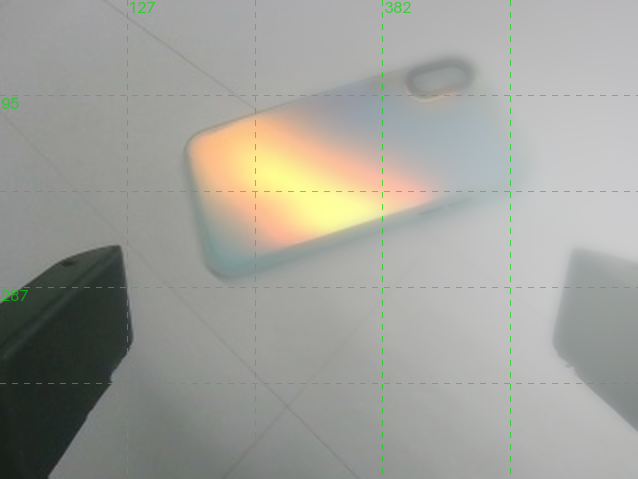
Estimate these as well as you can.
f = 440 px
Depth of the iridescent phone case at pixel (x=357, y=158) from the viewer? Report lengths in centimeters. About 20.4 cm
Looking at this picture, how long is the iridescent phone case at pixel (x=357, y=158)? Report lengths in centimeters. About 15.4 cm
